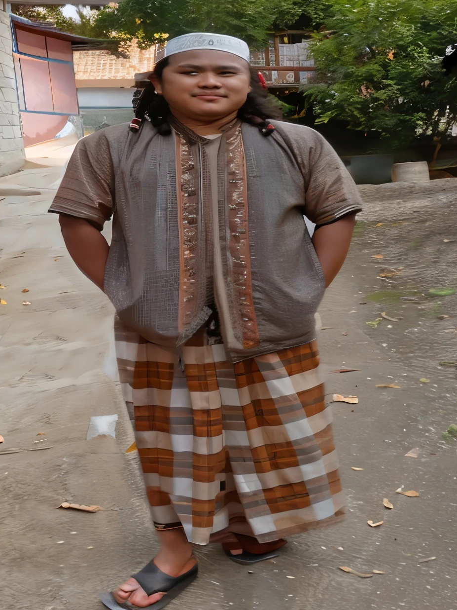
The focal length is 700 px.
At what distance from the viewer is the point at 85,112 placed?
23170mm

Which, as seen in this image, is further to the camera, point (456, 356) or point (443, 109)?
point (443, 109)

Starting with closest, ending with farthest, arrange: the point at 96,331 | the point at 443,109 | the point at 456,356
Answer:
1. the point at 456,356
2. the point at 96,331
3. the point at 443,109

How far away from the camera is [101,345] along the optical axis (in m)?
4.54

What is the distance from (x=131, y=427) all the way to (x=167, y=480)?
4.64ft

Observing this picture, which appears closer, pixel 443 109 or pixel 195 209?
pixel 195 209

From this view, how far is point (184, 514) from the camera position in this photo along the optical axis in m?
2.02

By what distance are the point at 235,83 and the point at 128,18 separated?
17.1m

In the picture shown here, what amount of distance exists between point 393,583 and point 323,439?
53 cm

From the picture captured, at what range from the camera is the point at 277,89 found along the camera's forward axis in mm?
19677

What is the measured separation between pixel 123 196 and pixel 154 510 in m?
0.93

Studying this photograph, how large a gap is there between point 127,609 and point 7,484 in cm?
110

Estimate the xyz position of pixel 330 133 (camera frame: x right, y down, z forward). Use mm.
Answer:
(2741, -4643, 18987)

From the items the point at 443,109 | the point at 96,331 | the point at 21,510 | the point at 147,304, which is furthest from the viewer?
the point at 443,109

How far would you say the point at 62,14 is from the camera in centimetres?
2090

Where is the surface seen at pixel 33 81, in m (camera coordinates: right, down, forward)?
(-4.18, -4.80, 14.92)

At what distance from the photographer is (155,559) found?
6.99 ft

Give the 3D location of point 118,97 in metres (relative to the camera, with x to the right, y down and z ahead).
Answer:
(-3.65, -6.87, 23.09)

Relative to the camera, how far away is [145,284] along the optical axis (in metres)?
1.87

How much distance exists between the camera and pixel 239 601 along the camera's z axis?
2066 mm

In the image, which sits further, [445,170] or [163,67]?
[445,170]

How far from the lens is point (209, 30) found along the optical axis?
16.7 m

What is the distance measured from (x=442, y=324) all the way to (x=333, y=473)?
289 cm
